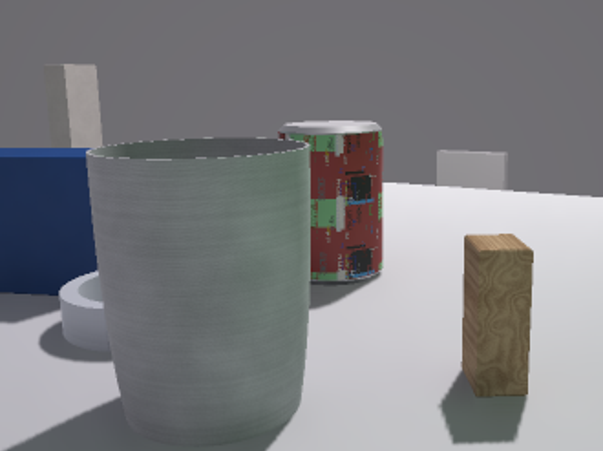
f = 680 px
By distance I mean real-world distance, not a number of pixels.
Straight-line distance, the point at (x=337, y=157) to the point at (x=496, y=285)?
187 millimeters.
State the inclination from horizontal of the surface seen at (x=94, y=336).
90°.
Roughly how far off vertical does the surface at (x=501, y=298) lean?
0°.
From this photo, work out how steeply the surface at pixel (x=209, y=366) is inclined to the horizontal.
85°.
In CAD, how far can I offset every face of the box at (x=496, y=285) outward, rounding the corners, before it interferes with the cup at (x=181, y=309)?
72 millimeters.
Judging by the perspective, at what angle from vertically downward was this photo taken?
78°.
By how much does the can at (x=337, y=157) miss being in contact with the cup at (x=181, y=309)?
131 millimeters.
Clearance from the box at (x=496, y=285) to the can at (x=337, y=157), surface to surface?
151 millimeters.
